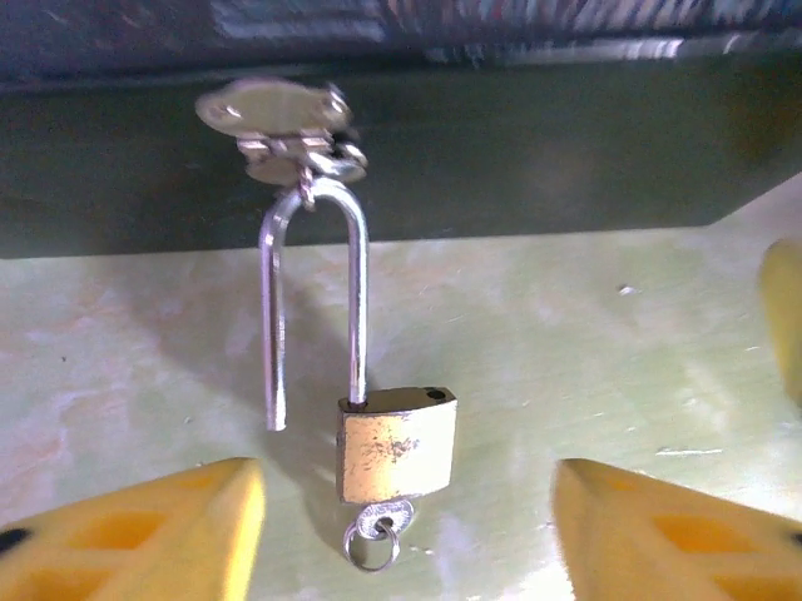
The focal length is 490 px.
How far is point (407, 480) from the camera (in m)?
0.124
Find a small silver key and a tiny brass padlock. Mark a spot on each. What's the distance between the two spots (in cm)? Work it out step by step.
Small silver key: pixel (376, 532), depth ≈ 13.5 cm
Tiny brass padlock: pixel (395, 445), depth ≈ 12.1 cm
Offset in the image plane ≈ 2.9 cm
Depth offset = 13.5 - 12.1 = 1.4 cm
Total distance = sqrt(offset in the image plane^2 + depth offset^2) = sqrt(2.9^2 + 1.4^2) = 3.2 cm
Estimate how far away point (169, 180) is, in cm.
10.3
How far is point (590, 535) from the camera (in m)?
0.078
